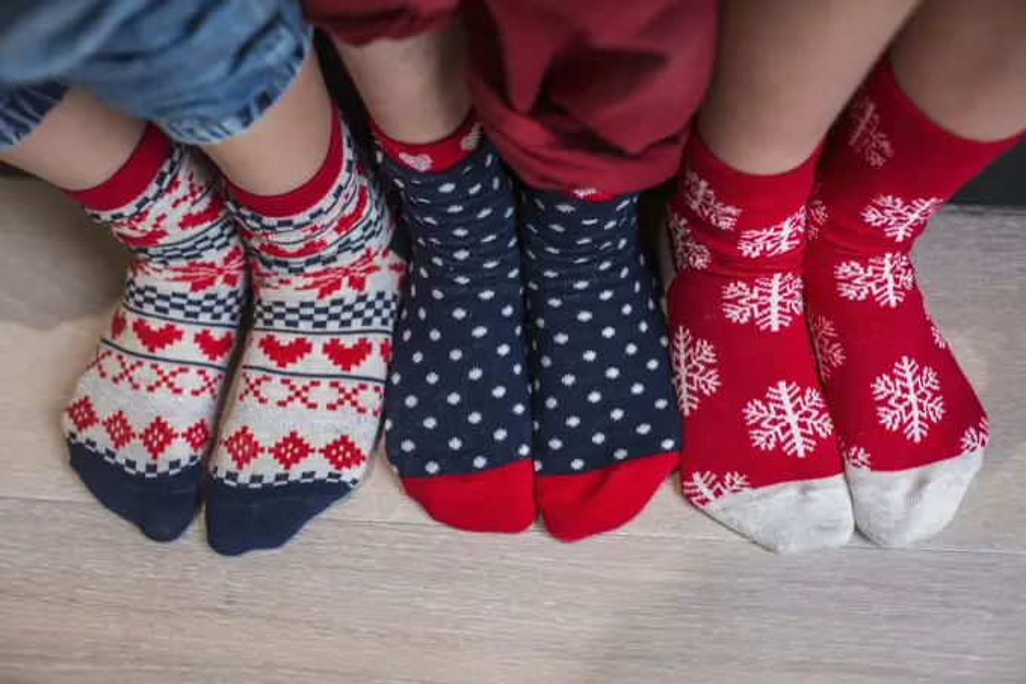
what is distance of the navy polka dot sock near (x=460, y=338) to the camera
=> Somewhere near 741 mm.
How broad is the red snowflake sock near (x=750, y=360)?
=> Maybe 71 mm.
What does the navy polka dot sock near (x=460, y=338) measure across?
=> Probably around 69 mm.
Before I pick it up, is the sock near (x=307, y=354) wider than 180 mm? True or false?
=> false
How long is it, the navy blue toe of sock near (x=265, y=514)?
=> close to 79 mm
